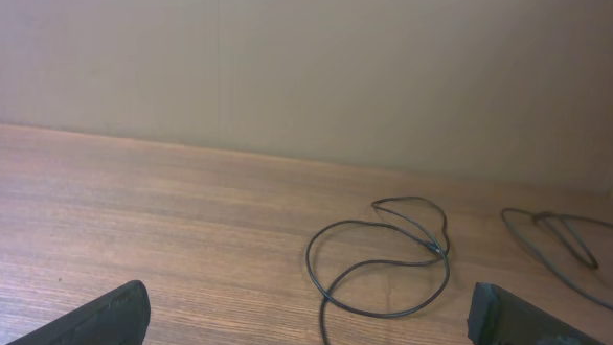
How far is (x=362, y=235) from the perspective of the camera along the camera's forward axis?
1.423 feet

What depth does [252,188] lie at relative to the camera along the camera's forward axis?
1.711 ft

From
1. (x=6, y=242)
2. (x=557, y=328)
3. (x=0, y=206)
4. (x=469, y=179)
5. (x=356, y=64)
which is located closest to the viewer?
(x=557, y=328)

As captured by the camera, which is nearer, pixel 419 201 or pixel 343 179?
pixel 419 201

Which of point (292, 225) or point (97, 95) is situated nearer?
point (292, 225)

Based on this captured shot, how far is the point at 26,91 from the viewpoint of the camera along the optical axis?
0.651 m

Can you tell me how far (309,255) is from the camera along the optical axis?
392 millimetres

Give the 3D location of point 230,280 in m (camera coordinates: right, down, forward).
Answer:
(-0.077, 0.110, 0.347)

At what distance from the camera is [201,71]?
23.58 inches

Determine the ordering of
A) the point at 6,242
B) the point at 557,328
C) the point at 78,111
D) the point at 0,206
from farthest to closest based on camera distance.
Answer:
the point at 78,111, the point at 0,206, the point at 6,242, the point at 557,328

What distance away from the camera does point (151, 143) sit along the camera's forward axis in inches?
25.31

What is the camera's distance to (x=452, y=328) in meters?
0.311

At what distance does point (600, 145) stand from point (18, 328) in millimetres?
826

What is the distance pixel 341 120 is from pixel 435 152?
182 mm

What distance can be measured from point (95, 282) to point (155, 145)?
13.82 inches

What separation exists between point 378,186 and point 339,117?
0.471 ft

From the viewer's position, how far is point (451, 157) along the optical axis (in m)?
0.616

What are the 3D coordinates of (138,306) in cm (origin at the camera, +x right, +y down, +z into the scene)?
(-4.4, 3.5, 8.9)

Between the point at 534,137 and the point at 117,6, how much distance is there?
0.744 meters

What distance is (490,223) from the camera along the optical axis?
485 mm

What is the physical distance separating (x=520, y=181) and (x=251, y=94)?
521mm

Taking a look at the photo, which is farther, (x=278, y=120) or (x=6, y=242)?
(x=278, y=120)

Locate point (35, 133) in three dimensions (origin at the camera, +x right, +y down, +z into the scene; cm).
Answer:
(-51.0, -7.4, 64.5)
